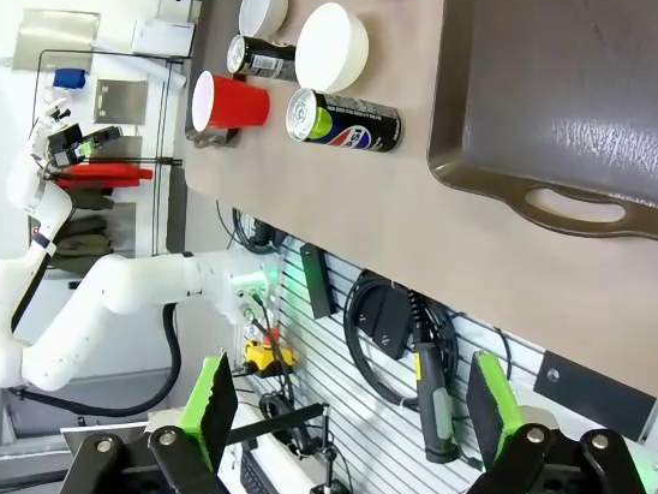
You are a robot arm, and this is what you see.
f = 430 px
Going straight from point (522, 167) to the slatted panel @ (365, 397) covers fifty-five centimetres.
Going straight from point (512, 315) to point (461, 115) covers nineteen centimetres.
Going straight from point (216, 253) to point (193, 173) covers twenty-one centimetres.
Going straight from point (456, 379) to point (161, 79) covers four hundred two centimetres.
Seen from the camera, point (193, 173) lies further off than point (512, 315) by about sixty-six centimetres.
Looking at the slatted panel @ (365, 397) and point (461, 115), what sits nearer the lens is point (461, 115).
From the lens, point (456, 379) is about fifty-eight centimetres away.
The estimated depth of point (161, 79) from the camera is three hundred seventy-two centimetres.
